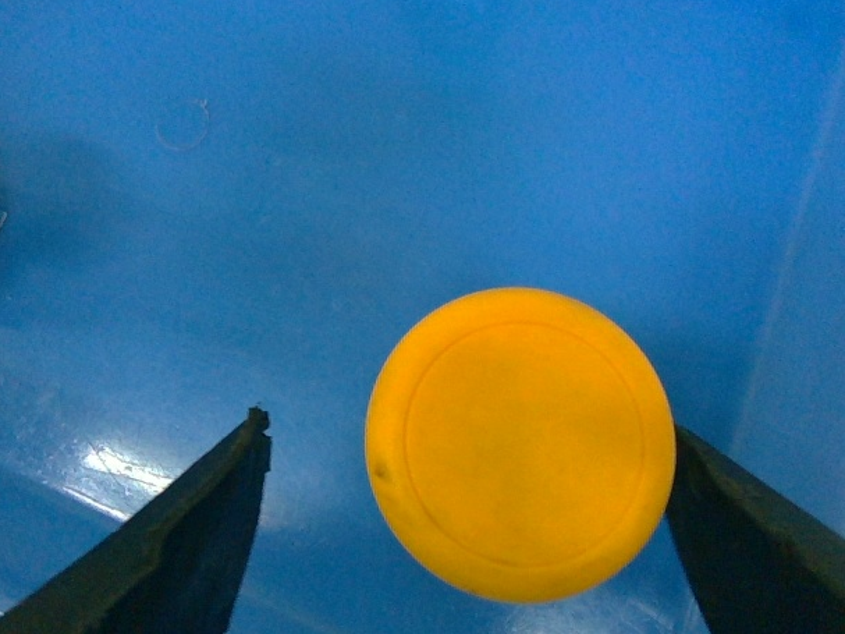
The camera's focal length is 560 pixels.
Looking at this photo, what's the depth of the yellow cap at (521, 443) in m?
Around 0.068 metres
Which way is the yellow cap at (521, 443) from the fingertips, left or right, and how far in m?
Right 0.005 metres
